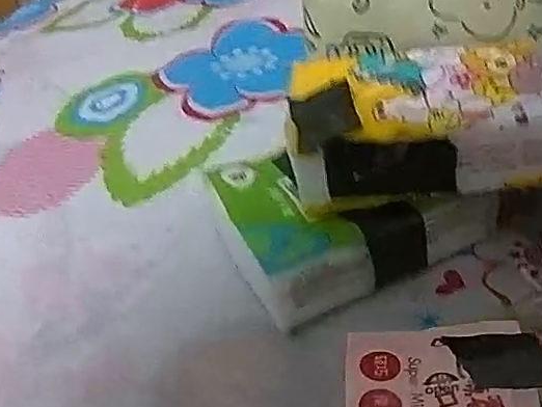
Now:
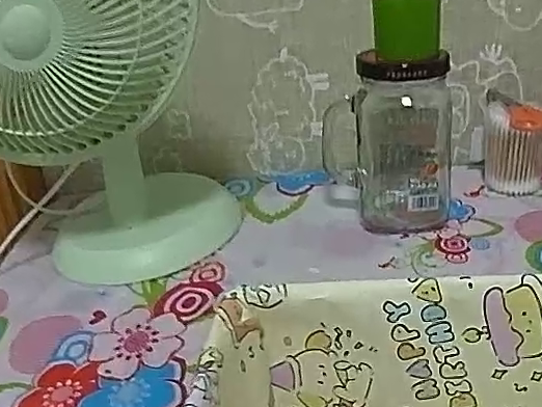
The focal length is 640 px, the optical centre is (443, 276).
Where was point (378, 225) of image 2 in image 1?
out of view
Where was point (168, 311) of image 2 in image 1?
out of view
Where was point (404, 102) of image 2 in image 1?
out of view
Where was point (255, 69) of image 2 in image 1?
out of view
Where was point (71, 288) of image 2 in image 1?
out of view
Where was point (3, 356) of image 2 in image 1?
out of view
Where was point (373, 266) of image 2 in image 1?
out of view
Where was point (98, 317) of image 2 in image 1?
out of view
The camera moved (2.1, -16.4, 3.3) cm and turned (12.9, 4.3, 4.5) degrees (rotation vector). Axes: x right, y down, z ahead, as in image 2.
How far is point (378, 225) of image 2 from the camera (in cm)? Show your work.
Match in image 1: out of view, so can't triangulate
Estimated depth ≈ 51.7 cm
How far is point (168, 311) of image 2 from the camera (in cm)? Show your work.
Match in image 1: out of view, so can't triangulate
Estimated depth ≈ 42.9 cm
